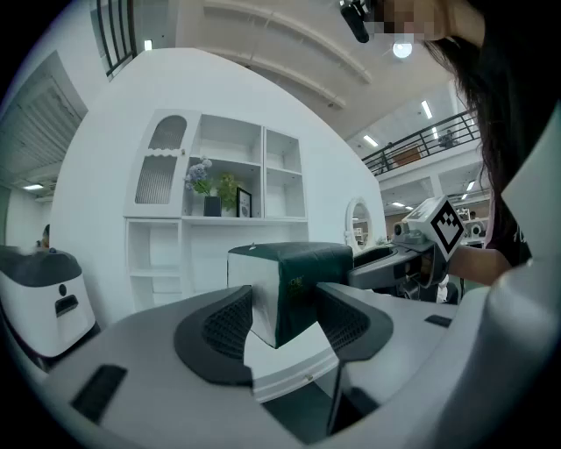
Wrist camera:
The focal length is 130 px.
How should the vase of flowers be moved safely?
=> Hold it firmly around the vase and keep it upright so the flowers don't spill out.
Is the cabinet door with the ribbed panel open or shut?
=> Shut
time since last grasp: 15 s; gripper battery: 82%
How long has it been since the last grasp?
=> 15 seconds
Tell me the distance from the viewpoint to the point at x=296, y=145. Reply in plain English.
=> Around 93.2 centimetres.
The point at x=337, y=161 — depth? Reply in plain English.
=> Around 154.2 centimetres.
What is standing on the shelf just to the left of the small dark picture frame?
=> A dark vase with flowers
